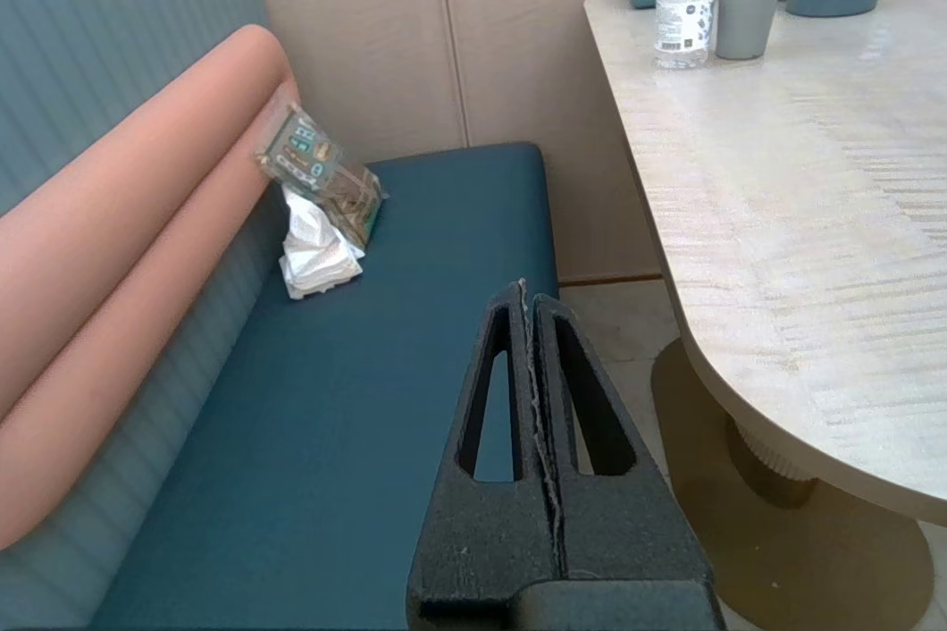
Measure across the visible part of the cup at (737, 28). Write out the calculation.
Physical size ≈ 6.5 cm
Edges: (717, 28), (769, 30)
Size in the image = √((769 - 717)² + (30 - 28)²) = 52 px
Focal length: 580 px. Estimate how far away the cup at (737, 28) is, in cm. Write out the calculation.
Depth = focal length · physical size / size in the image = 580 · 6.5 / 52 = 72.5 cm
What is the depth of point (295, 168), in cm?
104.2
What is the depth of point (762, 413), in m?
0.321
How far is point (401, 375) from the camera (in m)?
0.836
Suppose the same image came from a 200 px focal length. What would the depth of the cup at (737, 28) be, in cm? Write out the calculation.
Depth = focal length · physical size / size in the image = 200 · 6.5 / 52 = 25.0 cm
